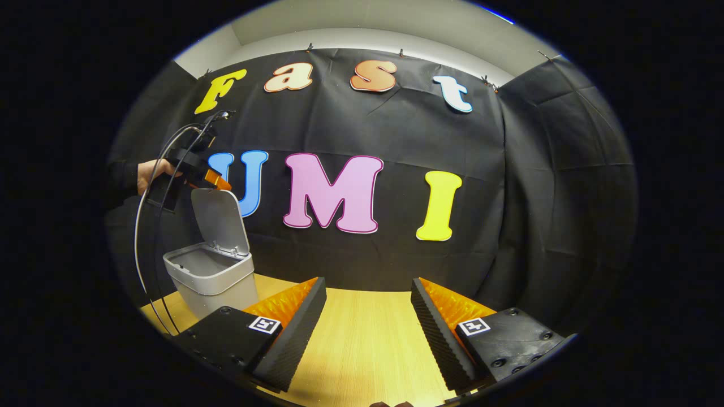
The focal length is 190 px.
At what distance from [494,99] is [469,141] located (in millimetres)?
511

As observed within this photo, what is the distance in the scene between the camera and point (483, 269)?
74.9 centimetres

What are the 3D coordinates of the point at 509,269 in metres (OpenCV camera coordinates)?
(0.723, 0.348, 0.633)

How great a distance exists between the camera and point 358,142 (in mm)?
640

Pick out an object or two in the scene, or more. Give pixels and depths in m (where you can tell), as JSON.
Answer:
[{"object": "garbage bin", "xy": [212, 277]}, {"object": "light wooden desktop", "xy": [362, 339], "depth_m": 0.422}]

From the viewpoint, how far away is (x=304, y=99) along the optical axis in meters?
0.611

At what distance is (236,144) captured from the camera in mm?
599

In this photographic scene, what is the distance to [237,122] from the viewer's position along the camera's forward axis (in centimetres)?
58.6

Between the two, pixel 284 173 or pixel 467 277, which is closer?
pixel 284 173

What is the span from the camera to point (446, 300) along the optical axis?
9.7 cm

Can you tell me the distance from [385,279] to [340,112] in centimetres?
83.2

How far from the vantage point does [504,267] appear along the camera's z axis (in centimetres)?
66.6

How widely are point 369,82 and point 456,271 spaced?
3.577ft

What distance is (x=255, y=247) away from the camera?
69.6 centimetres

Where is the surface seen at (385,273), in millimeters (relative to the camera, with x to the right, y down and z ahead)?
(90, 323, 735)

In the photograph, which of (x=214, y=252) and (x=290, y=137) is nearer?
(x=214, y=252)

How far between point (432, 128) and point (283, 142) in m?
0.623
